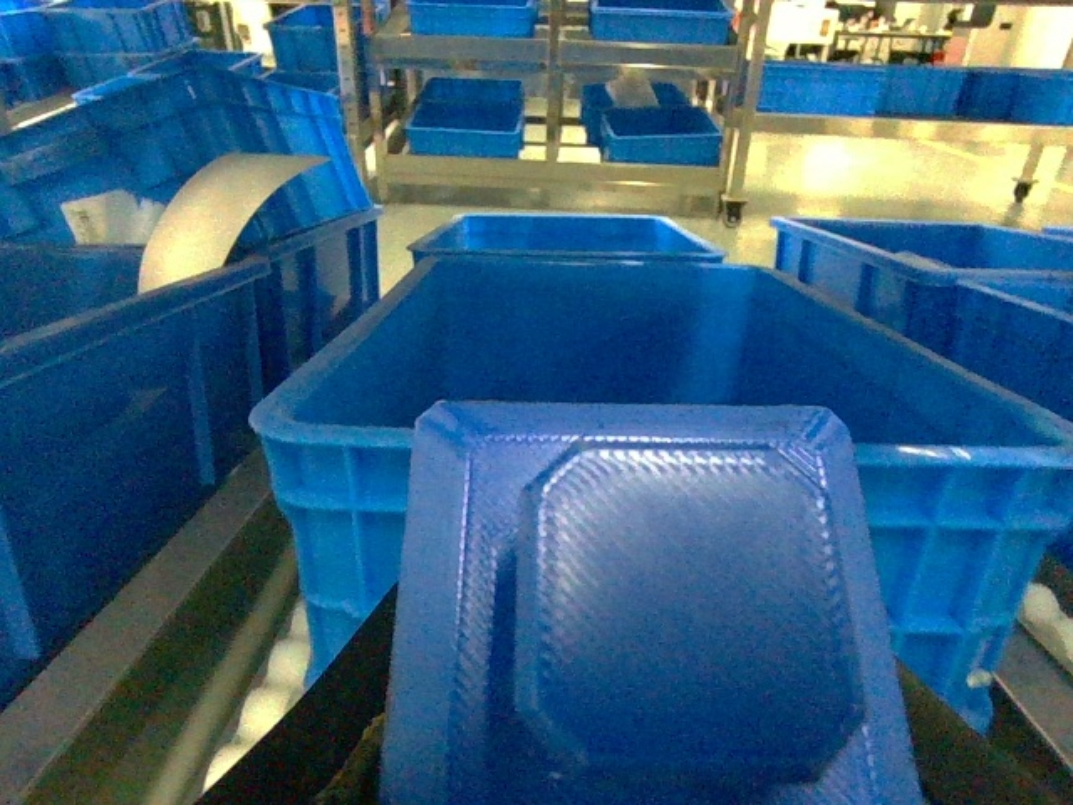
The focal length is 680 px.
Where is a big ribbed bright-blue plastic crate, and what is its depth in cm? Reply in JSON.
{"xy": [579, 535], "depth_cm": 6.1}
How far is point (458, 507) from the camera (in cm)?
6.4
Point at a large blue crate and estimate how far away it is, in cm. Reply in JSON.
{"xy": [963, 462], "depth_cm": 23.5}
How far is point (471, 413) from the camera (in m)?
0.068
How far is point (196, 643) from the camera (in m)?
0.388
